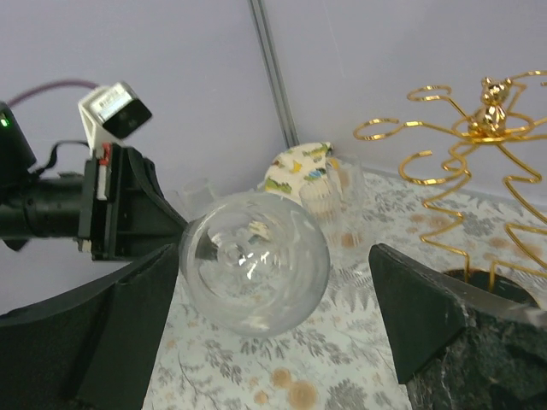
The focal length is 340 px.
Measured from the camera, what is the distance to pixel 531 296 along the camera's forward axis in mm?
454

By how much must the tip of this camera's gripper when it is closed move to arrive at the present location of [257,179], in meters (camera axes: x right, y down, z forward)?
(-0.057, -0.107, 0.875)

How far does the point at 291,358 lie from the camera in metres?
0.494

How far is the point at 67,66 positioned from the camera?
634 millimetres

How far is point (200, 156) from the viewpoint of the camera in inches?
34.44

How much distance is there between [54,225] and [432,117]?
0.686 metres

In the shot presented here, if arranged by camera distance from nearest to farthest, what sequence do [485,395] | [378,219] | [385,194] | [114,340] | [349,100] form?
[485,395] < [114,340] < [378,219] < [385,194] < [349,100]

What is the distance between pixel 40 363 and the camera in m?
0.063

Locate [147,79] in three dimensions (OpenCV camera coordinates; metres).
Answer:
(-0.286, -0.286, 0.737)

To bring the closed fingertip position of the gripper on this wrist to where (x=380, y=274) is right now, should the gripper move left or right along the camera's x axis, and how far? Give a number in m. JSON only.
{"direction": "right", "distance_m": 0.043}

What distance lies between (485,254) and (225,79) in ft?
2.315

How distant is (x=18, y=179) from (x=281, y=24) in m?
0.748

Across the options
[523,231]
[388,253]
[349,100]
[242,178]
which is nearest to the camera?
[388,253]

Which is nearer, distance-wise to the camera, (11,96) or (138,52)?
(11,96)

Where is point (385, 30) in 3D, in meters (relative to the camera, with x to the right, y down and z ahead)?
(0.216, -0.355, 0.659)

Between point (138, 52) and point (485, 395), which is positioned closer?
point (485, 395)

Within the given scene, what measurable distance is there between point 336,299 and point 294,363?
0.129 m

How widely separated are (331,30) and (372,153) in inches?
12.20

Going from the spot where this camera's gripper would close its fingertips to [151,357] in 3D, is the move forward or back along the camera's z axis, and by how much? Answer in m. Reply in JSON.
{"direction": "back", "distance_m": 0.032}

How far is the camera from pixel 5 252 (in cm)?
65.3

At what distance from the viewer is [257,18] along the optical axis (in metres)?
0.861

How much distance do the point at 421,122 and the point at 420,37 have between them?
17.1cm

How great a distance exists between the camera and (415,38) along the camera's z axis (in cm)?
62.5

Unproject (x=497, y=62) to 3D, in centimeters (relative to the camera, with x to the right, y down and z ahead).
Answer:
(37.0, -24.5, 55.3)

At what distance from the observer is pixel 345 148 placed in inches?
36.30

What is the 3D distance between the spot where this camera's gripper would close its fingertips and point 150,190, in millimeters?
186

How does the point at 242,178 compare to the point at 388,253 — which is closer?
the point at 388,253
